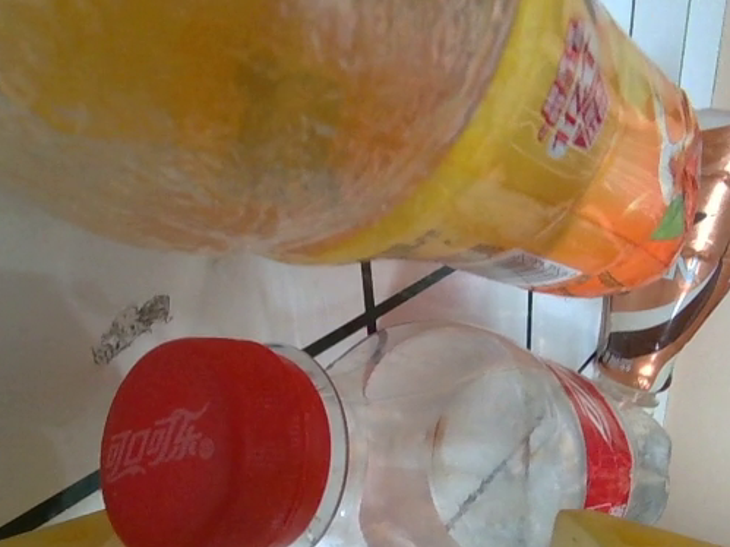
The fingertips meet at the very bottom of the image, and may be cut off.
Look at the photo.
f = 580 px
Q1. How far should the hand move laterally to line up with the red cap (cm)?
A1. left 1.5 centimetres

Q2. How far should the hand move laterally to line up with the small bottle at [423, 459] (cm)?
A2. right 1.2 centimetres

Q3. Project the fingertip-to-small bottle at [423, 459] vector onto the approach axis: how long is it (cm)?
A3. approximately 0.8 centimetres

